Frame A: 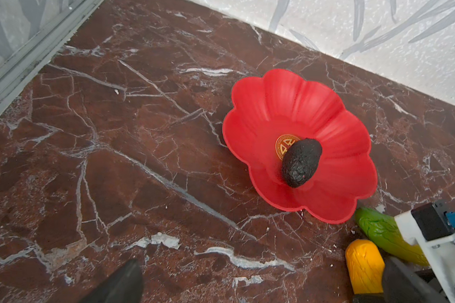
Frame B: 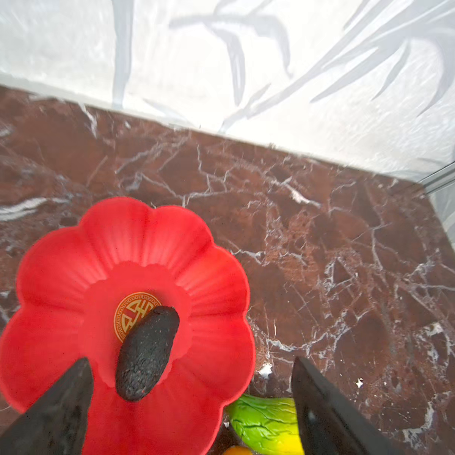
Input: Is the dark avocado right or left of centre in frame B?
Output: left
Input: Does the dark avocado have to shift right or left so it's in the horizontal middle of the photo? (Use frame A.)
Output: left
